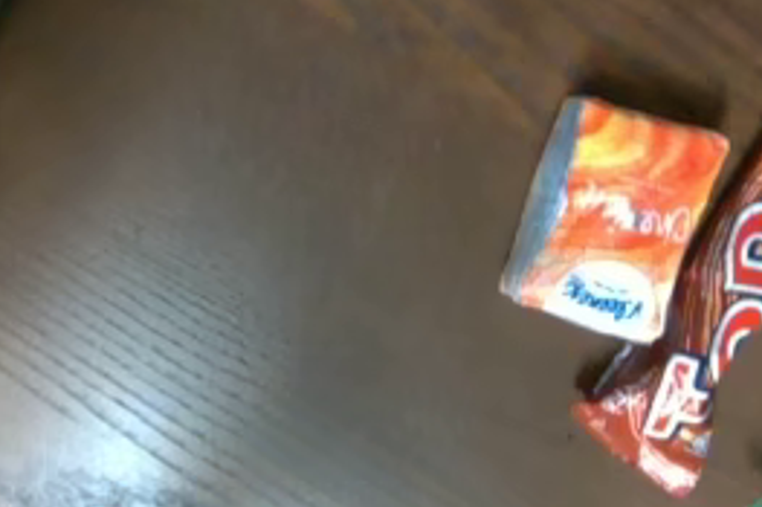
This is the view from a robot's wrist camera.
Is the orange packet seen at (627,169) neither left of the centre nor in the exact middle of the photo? yes
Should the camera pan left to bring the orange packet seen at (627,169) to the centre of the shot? no
